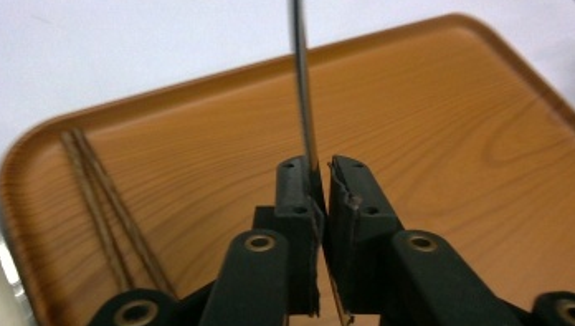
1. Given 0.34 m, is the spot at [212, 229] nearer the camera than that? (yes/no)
yes
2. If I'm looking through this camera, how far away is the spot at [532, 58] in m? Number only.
0.347
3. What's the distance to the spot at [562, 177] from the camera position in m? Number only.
0.265
